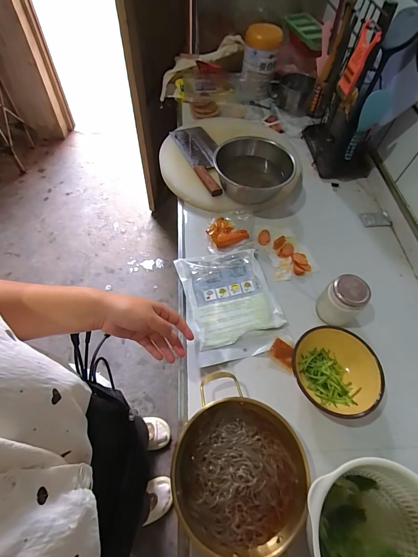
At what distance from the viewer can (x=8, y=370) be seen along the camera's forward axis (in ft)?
0.828

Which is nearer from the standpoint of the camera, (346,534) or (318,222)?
(346,534)

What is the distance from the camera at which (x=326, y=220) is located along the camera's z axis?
2.858 feet

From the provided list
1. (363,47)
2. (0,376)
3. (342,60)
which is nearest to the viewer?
(0,376)

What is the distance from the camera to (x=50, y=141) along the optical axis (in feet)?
7.386

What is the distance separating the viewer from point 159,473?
4.236ft

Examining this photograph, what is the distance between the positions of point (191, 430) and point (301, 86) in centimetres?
129.3

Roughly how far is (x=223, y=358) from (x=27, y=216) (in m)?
1.944

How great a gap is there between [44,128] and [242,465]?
2530 millimetres

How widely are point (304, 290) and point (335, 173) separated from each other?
523 mm

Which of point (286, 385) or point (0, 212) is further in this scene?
point (0, 212)

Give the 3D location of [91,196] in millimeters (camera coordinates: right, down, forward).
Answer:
(-848, -592, 2109)

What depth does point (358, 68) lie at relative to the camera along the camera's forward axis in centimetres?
75.3

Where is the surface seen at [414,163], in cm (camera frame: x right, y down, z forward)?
(57.4, -31.9, 81.6)

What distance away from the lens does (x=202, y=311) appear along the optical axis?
66.7cm

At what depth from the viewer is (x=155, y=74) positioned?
125.2cm

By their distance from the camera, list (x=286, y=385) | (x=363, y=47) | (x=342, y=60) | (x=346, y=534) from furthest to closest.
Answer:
(x=342, y=60), (x=363, y=47), (x=286, y=385), (x=346, y=534)

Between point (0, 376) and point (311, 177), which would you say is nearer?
point (0, 376)

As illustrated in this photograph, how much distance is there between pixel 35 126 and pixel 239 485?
2.616 m

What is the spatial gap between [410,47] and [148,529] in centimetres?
183.4

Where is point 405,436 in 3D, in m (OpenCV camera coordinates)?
(0.375, 0.302, 0.561)

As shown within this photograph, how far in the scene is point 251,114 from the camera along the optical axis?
1.168m

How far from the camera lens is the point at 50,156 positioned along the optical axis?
2263mm
